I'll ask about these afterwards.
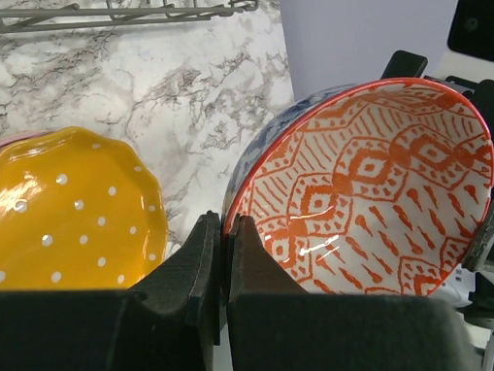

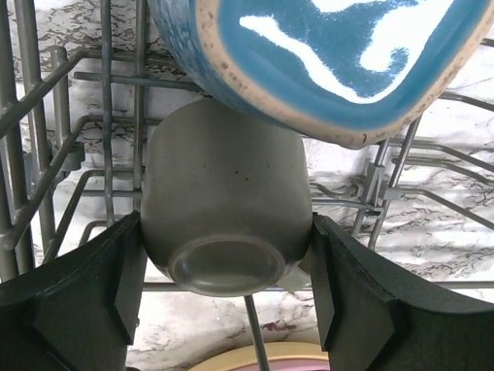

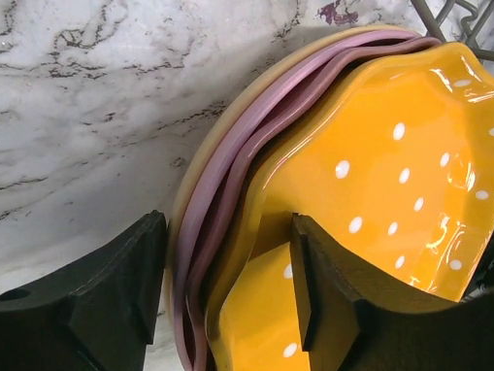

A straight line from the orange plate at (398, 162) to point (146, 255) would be 122 mm long.
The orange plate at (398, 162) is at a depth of 177 mm.
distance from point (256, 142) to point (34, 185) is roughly 81 mm
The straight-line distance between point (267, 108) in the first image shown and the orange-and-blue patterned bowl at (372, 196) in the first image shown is 511 mm.
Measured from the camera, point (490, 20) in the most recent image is 253 mm away.
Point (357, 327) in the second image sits 85 mm from the camera.
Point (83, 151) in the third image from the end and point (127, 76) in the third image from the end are 138 mm apart.
